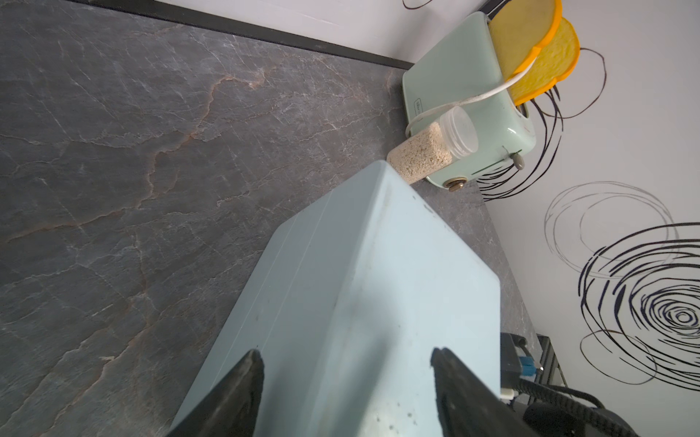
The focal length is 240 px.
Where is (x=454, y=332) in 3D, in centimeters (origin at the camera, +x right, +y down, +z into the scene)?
(5.8, 5.7, 13.3)

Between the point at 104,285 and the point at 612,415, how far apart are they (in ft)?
1.326

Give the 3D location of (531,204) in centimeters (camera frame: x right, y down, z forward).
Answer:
(45.2, -3.7, 60.1)

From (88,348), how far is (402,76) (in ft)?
1.924

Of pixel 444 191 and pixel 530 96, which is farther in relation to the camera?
pixel 444 191

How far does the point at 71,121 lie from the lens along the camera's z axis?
0.602 ft

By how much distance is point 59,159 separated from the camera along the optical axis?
6.87 inches

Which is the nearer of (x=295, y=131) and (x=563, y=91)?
(x=295, y=131)

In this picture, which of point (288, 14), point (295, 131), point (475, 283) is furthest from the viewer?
point (288, 14)

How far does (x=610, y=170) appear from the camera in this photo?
0.492 m

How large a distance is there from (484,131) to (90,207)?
1.431 ft

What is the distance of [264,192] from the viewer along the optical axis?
264 mm

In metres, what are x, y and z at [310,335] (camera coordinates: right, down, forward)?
(-0.015, 0.043, 0.097)

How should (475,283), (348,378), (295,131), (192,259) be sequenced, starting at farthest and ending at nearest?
(295,131) > (192,259) > (475,283) > (348,378)

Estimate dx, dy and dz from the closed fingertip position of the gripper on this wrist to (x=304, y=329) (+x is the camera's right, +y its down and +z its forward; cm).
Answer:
(-1.8, -0.8, 0.7)

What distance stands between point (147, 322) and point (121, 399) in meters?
0.046

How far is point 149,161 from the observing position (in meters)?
0.207

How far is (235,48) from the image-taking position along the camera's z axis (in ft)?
0.938

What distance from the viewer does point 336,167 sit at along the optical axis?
13.30 inches

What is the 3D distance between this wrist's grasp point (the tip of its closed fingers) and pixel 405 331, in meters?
0.030

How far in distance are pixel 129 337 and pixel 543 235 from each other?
764 millimetres

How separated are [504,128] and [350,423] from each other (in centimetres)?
38.3

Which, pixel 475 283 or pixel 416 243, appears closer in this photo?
pixel 416 243

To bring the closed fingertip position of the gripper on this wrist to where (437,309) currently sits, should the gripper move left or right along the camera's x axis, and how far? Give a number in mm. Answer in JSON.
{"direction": "right", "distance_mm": 47}

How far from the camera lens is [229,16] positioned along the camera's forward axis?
1.033 ft

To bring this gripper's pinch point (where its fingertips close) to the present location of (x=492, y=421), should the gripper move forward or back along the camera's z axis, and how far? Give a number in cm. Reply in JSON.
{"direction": "back", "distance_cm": 3.6}

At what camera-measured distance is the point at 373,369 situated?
0.311ft
